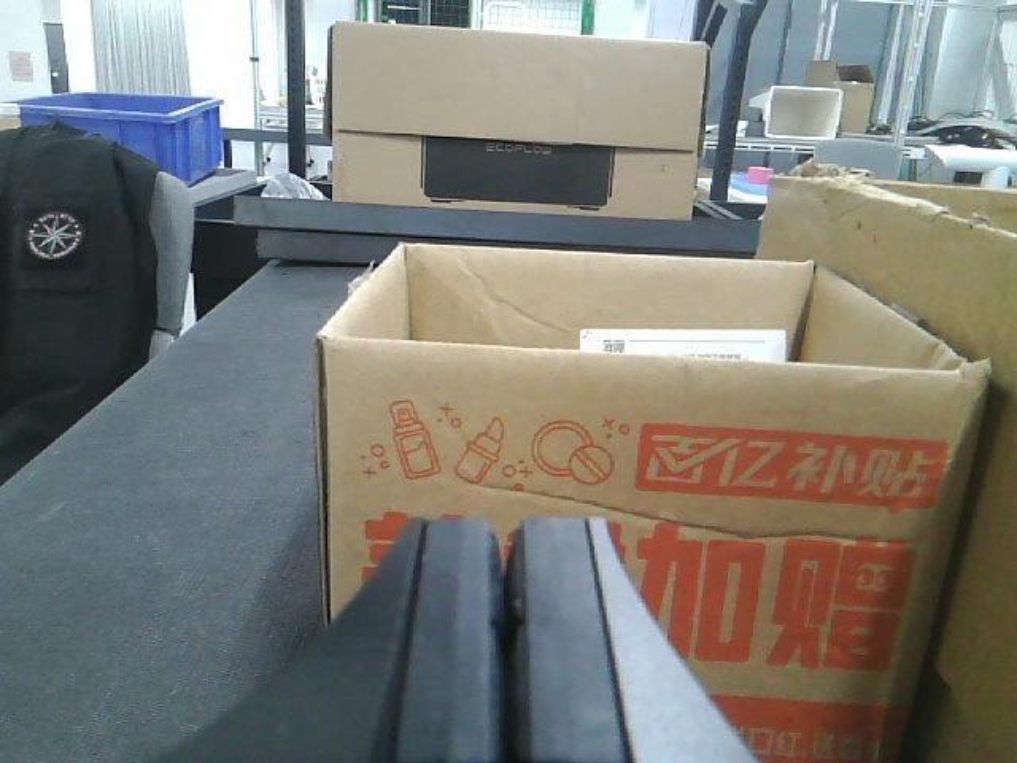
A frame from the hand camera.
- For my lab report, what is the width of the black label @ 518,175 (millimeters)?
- Somewhere near 74 millimeters.
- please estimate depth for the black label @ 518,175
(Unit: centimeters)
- Roughly 101.3 centimeters.
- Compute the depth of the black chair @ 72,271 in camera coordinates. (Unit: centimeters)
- Its depth is about 108.8 centimeters.
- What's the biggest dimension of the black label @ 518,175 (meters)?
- I'd put the black label @ 518,175 at 0.249 meters.
